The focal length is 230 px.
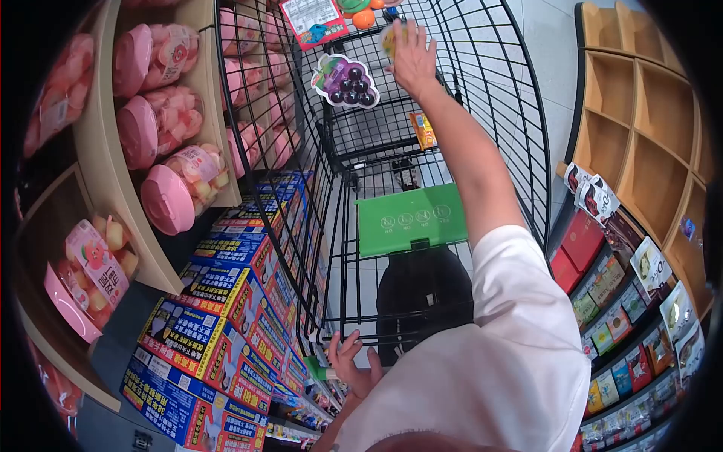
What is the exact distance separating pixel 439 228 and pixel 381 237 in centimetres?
12.8

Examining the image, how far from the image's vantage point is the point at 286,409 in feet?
3.292

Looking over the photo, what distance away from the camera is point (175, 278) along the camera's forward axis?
1.002 ft

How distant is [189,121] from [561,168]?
156.6cm

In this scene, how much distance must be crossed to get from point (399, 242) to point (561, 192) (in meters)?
1.233

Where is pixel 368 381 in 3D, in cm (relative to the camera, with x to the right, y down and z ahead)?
(1.1, 27.8, 34.9)

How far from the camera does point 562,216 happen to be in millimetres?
1034

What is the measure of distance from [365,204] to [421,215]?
14.2 centimetres

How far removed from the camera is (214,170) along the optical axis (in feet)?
1.312

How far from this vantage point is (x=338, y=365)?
1.208ft

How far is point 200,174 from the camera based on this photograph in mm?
360

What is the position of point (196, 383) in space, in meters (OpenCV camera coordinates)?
(-0.279, 0.259, 0.245)

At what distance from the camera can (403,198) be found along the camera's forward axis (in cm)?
53.9

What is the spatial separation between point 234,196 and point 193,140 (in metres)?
0.180

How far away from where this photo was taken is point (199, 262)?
1.613 ft

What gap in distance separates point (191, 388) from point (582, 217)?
166.8cm

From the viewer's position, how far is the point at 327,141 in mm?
646

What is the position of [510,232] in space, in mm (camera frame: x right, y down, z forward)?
(155, 5, 205)
